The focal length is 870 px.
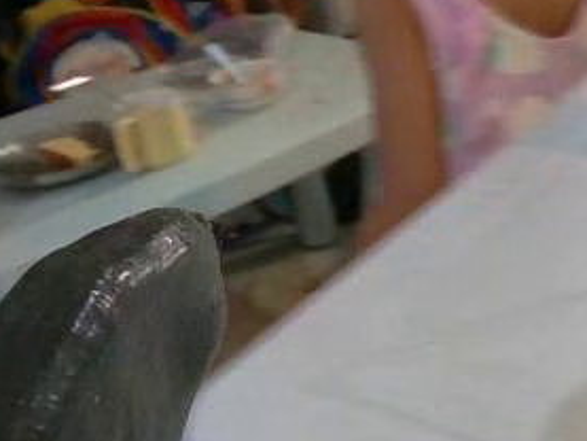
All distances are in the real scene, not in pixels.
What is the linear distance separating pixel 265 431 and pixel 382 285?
6.7 cm

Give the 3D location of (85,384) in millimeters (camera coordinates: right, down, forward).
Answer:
(-15, 13, 70)

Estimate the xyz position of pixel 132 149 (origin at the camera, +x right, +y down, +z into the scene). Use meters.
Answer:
(-0.187, -0.085, 1.080)

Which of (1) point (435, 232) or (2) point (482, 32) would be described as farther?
(2) point (482, 32)

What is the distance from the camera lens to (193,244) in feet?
0.317

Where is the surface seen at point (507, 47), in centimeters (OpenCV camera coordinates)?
(14.3, -11.6, 56.6)

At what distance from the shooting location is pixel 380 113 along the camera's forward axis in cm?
60.2

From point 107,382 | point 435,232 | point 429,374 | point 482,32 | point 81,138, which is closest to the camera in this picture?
point 107,382

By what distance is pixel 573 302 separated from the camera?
24.2 cm

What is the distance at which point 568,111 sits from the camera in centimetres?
37.4

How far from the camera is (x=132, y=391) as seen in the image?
0.079m

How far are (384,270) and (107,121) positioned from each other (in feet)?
3.169

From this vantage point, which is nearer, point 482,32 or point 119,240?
point 119,240

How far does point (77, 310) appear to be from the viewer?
2.95 inches

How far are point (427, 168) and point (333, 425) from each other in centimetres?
39.8

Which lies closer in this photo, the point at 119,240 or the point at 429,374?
the point at 119,240

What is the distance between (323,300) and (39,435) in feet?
0.678

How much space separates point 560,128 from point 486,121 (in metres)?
0.229

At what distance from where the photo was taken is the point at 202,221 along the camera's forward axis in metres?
0.104

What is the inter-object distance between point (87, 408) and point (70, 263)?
16mm

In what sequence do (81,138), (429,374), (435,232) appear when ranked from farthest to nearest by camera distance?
(81,138) > (435,232) > (429,374)

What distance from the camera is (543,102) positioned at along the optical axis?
0.582 meters

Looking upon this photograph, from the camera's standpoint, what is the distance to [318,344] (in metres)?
0.248
